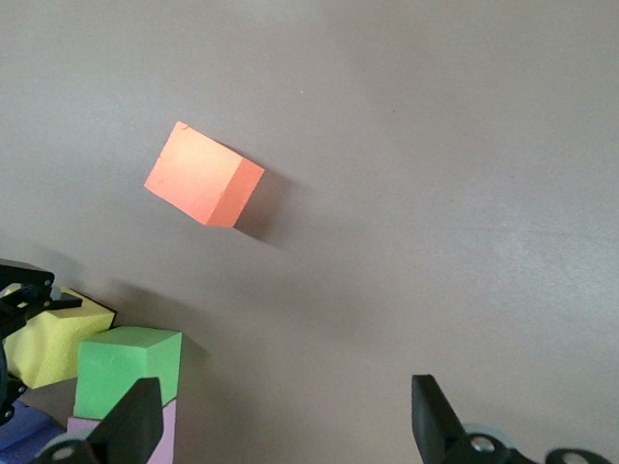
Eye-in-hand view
### How much farther off is pixel (114, 172) than pixel (603, 264)?
It's 86 mm farther away.

### Please report the distance between the lens and pixel (289, 234).
368 mm.

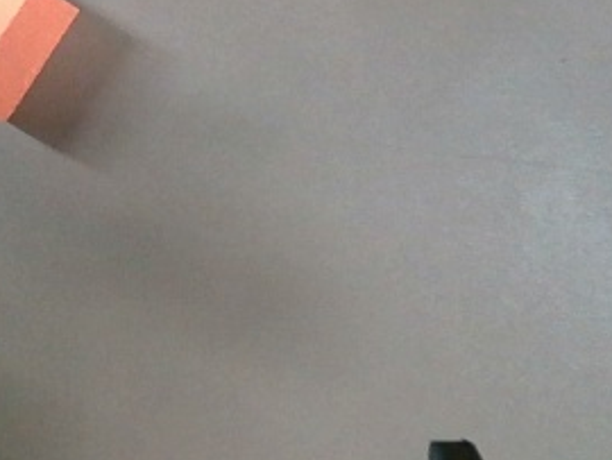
### Please report the distance between the lens and pixel (431, 300).
370 mm.

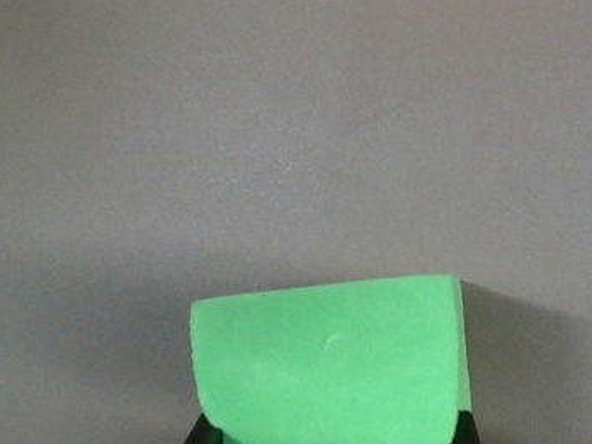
### Please report the distance between the lens and pixel (521, 204).
187 mm.

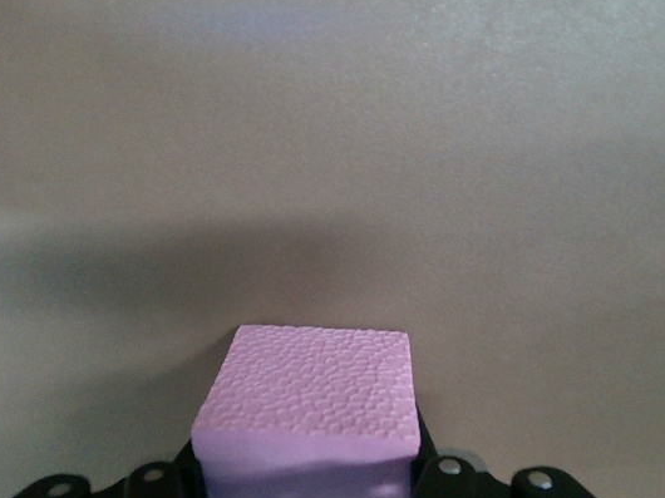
### Please report the distance between the lens and pixel (324, 84).
154 mm.

